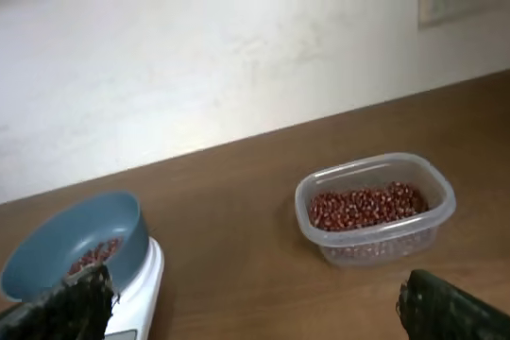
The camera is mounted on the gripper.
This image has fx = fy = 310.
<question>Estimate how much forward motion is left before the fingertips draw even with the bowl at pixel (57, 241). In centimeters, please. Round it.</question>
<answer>27</answer>
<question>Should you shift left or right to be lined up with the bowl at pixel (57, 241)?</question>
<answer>left</answer>
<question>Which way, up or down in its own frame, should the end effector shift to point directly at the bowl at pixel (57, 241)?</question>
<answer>down</answer>
